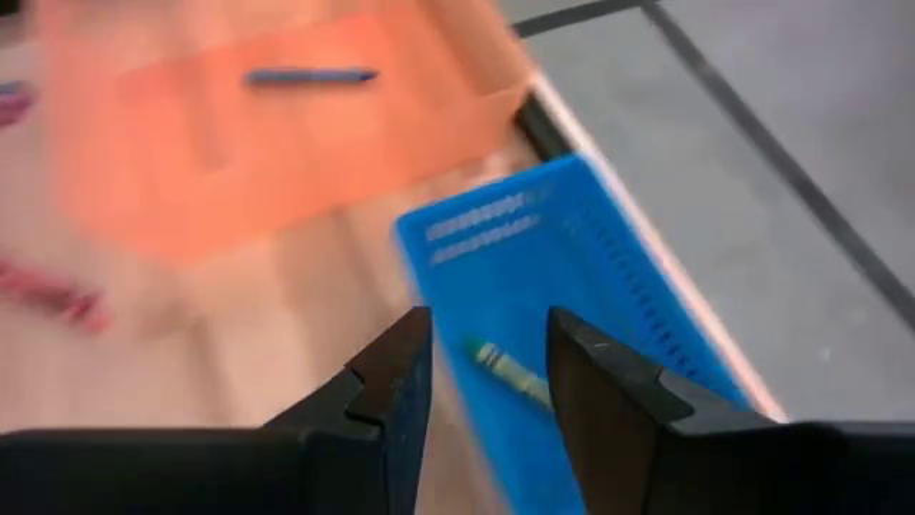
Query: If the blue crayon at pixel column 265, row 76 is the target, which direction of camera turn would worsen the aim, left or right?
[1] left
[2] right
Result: [2] right
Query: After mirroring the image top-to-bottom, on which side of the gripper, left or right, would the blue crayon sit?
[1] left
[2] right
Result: [1] left
